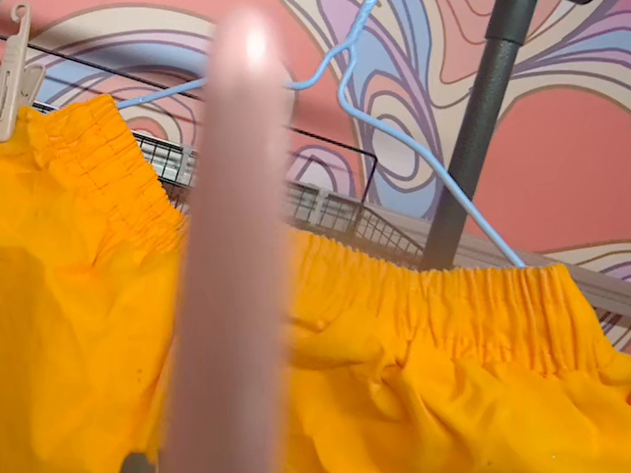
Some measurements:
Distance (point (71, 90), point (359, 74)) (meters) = 0.285
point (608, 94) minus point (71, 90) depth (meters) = 0.201
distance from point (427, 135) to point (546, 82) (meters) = 0.133
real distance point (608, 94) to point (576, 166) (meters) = 0.076
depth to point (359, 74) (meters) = 0.633
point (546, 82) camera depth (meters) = 0.701
